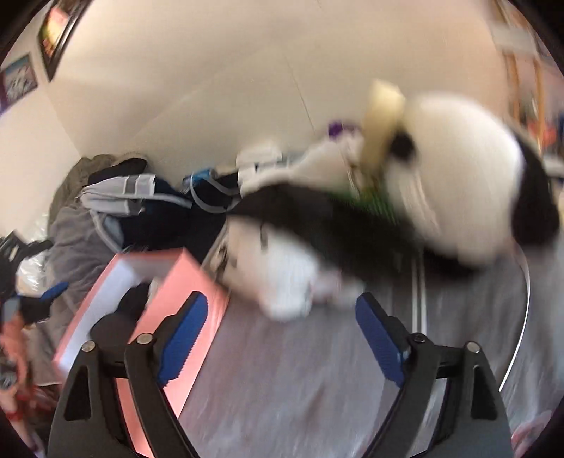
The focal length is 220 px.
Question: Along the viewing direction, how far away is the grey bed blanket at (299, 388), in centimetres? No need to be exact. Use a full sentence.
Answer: Along the camera's viewing axis, the grey bed blanket at (299, 388) is 21cm out.

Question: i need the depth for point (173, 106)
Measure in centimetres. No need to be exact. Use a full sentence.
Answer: The camera is separated from point (173, 106) by 64cm.

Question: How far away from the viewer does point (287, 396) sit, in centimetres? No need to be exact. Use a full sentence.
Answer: Point (287, 396) appears at a camera distance of 20cm.

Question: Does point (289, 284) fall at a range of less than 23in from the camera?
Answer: Yes

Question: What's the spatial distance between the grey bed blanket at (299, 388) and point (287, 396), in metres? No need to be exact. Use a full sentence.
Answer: Measured point to point, the grey bed blanket at (299, 388) and point (287, 396) are 0.02m apart.

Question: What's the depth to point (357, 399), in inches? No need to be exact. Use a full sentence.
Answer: Relative to the camera, point (357, 399) sits at a depth of 7in.

